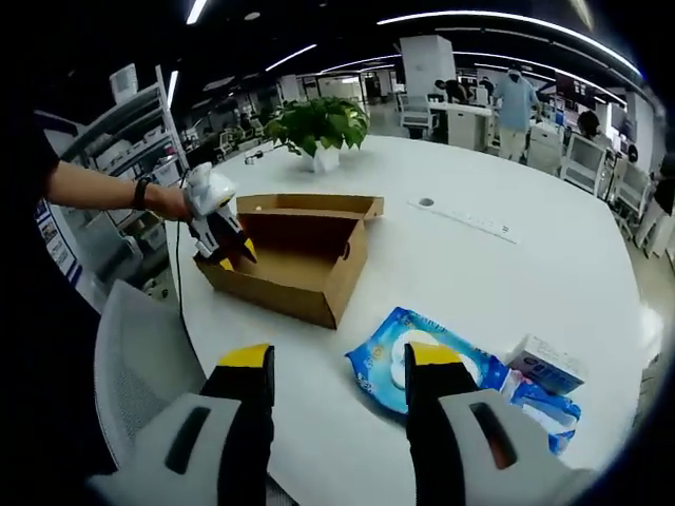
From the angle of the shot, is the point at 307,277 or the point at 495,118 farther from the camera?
the point at 495,118

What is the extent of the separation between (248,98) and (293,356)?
6536mm

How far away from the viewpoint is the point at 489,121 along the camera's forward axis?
2115mm

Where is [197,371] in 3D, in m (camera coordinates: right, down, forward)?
(-0.239, 0.208, 0.281)

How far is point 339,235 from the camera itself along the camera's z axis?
39.3cm

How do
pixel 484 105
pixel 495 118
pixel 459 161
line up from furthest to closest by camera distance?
pixel 484 105 → pixel 495 118 → pixel 459 161

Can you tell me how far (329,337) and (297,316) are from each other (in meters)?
0.06

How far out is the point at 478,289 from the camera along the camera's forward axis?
1.003ft

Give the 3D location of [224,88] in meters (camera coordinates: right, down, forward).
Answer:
(-3.031, -4.297, 4.167)

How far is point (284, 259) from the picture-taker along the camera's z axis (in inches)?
17.57

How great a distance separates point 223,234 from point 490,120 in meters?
3.30

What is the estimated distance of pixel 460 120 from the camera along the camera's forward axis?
225.7cm

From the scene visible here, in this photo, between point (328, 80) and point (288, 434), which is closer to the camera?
point (288, 434)

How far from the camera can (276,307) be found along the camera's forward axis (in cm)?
33.7

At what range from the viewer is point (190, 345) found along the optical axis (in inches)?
12.95

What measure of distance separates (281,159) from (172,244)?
2.366ft

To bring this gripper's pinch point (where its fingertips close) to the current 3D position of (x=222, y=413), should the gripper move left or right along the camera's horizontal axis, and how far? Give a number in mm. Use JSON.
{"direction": "left", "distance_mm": 48}

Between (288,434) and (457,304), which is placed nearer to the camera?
(288,434)

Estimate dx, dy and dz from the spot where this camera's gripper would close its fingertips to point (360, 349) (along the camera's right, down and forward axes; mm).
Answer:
(13, 56, 101)

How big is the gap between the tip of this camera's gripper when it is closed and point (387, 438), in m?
0.17

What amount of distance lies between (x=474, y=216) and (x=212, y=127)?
6.38 meters

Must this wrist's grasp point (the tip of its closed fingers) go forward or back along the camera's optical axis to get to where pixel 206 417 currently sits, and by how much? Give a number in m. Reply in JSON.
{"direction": "back", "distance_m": 0.082}

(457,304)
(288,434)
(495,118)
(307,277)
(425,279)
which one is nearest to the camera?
(288,434)

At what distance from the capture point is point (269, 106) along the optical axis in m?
5.03

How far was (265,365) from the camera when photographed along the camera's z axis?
3.25 inches

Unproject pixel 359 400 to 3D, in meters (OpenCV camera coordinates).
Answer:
(0.025, 0.181, 0.223)

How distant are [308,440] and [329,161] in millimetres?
826
